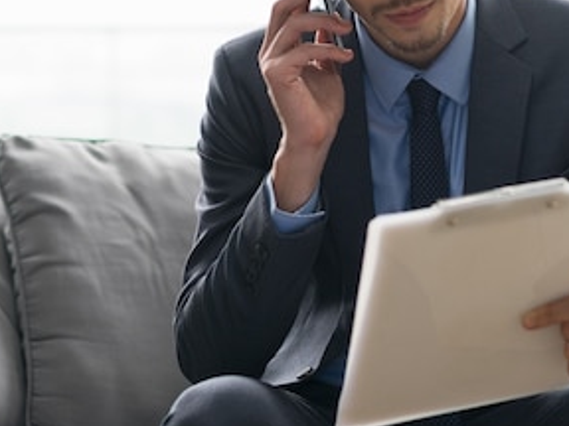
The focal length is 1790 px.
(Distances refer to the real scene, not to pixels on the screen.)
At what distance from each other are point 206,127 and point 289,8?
0.25 meters

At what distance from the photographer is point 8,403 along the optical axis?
9.16ft

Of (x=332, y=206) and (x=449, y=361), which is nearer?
(x=449, y=361)

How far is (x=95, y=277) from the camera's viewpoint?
2.88 meters

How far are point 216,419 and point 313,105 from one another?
410mm

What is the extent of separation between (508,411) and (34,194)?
39.8 inches

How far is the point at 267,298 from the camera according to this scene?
2.21 meters

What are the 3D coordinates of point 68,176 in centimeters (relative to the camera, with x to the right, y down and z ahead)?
(-36, -6, 296)

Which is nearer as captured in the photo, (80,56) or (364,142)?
(364,142)

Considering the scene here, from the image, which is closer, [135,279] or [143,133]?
[135,279]

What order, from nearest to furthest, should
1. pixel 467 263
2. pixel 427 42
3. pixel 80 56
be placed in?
pixel 467 263
pixel 427 42
pixel 80 56

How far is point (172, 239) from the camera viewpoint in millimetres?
2965

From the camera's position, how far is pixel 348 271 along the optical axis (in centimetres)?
232

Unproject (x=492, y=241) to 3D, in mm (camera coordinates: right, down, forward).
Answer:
(209, 29, 1806)

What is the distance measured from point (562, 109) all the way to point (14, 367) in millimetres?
1035

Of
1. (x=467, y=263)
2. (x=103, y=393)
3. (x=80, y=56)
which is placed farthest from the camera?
(x=80, y=56)

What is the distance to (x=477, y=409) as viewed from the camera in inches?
89.5

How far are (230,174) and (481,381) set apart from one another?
571 mm

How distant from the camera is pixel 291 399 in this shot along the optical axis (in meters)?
2.21

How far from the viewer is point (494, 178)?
2.26 meters

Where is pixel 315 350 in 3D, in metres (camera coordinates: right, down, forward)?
(0.04, 0.17, 2.29)

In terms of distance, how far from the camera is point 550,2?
7.80ft

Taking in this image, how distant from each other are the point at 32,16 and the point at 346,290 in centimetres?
469
